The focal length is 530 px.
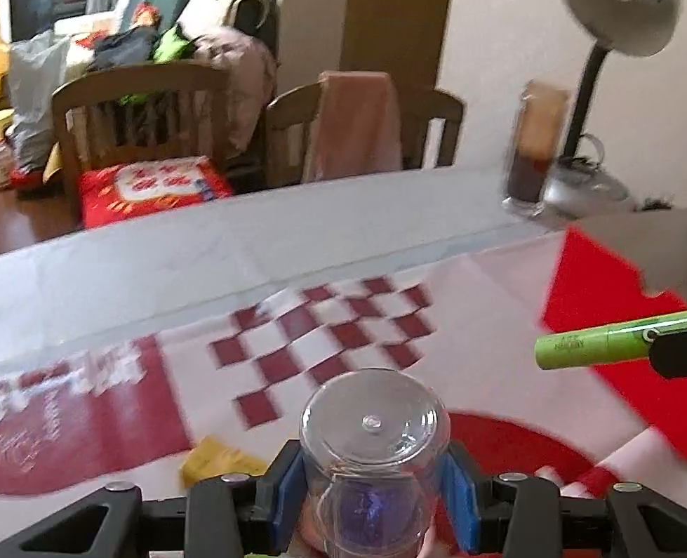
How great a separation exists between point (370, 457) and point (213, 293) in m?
0.38

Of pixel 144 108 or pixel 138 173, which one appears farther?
pixel 144 108

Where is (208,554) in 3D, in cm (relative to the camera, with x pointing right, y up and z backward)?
(-2.1, -4.2, -7.1)

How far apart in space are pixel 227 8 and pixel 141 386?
1.86 m

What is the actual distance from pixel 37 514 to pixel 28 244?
6.203ft

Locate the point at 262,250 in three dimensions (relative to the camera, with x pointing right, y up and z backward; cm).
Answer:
(-8.5, 3.0, -54.4)

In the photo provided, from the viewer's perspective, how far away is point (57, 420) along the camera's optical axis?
34.2 centimetres

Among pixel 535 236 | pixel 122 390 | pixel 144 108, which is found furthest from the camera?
pixel 144 108

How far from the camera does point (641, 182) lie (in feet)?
2.76

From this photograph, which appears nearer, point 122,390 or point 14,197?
point 122,390

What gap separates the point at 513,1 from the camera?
3.225ft

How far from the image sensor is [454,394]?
39.6 cm

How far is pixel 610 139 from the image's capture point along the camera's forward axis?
87.8cm

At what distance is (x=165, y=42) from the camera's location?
1742 millimetres

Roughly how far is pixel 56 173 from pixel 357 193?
1.58 metres

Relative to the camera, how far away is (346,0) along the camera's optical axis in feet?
6.55

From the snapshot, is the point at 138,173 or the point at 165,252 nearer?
the point at 165,252

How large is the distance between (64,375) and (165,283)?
0.461ft

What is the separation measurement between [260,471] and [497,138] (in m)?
1.03

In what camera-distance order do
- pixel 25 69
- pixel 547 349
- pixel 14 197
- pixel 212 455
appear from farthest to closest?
pixel 14 197, pixel 25 69, pixel 212 455, pixel 547 349

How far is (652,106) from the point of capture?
0.78 metres

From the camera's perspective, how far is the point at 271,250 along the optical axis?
546 millimetres

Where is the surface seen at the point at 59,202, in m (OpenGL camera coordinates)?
(-1.269, 0.363, -2.097)
